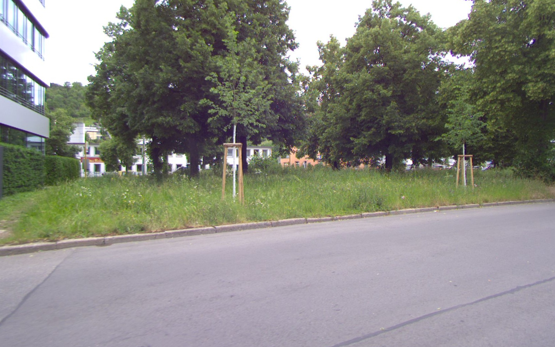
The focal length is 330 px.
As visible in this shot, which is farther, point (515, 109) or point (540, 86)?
point (515, 109)

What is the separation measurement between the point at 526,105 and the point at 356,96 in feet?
35.0

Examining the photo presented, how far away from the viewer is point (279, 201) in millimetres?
8602

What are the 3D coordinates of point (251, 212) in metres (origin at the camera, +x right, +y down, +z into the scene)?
(-0.66, 0.93, 8.34)

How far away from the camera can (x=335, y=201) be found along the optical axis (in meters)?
10.3

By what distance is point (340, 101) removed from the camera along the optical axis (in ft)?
97.5

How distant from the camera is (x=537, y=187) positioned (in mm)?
16184

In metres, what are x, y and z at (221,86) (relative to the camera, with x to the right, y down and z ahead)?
(-1.69, -2.51, 9.96)

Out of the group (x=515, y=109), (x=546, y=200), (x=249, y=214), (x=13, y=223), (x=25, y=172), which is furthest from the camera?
(x=515, y=109)

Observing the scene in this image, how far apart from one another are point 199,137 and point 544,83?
66.0 feet

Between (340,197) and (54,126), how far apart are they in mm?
52822

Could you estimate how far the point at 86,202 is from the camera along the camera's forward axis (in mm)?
9408

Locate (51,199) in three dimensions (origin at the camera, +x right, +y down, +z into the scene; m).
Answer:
(-5.35, 0.58, 7.70)

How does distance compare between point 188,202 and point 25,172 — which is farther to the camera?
point 25,172

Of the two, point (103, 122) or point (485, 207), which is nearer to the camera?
point (485, 207)

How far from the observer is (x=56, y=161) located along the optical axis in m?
19.0

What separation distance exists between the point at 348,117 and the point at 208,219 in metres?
22.8

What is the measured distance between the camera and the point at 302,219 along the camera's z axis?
8.50 meters

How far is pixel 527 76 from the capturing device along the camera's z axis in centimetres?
1681

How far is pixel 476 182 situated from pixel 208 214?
15097 millimetres

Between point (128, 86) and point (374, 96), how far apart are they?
1586 centimetres

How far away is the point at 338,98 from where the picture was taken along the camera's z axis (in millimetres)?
28141

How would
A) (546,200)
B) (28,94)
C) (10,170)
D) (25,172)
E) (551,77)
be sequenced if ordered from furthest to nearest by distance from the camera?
1. (28,94)
2. (551,77)
3. (546,200)
4. (25,172)
5. (10,170)
